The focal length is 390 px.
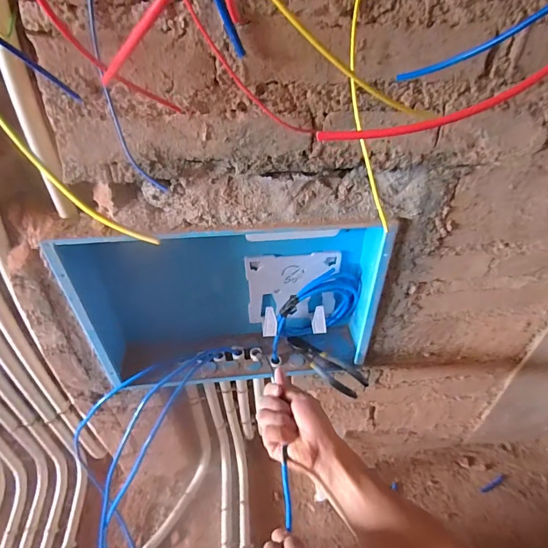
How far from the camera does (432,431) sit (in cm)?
85.5

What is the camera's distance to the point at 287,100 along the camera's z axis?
34.8 cm

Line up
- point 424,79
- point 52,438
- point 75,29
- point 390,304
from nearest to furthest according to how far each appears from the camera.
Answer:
1. point 75,29
2. point 424,79
3. point 390,304
4. point 52,438

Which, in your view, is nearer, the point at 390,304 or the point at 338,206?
the point at 338,206

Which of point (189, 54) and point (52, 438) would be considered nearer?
point (189, 54)

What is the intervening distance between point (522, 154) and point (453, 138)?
0.277 ft

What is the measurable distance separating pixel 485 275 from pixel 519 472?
0.63 meters

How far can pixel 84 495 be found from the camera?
33.49 inches

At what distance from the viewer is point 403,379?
0.69 m

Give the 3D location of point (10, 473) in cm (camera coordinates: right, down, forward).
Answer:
(-57.6, 43.6, 84.3)

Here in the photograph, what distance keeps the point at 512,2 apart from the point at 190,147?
297mm

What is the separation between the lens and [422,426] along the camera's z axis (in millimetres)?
836

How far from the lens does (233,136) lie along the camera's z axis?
0.36 m

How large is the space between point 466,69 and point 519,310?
39.8cm

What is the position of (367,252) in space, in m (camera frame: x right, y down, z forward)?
(0.142, -0.033, 0.587)

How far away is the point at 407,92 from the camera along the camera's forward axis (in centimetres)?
35.3

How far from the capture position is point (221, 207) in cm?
42.1

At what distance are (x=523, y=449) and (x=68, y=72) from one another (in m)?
1.15

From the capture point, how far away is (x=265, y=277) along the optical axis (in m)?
0.61

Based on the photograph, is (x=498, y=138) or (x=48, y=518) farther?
(x=48, y=518)

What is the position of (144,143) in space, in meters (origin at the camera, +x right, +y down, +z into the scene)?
(-0.121, -0.122, 0.360)

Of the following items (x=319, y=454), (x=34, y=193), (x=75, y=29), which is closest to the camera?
(x=75, y=29)

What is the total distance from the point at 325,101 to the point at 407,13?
0.297 feet
